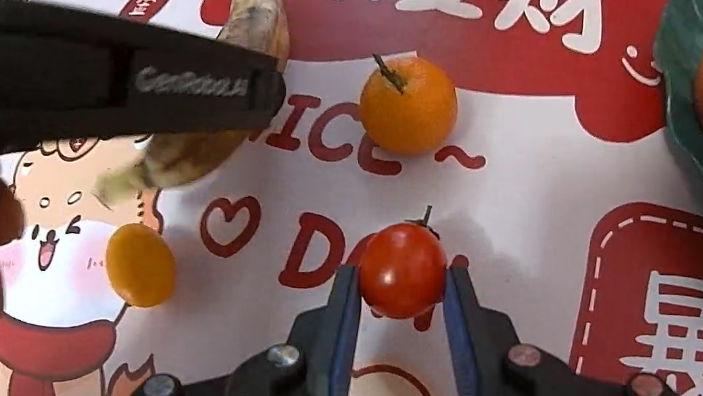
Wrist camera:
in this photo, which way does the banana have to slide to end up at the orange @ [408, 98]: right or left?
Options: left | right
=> right
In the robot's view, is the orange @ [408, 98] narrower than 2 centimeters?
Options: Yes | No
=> No
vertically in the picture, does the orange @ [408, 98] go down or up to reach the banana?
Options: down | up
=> down
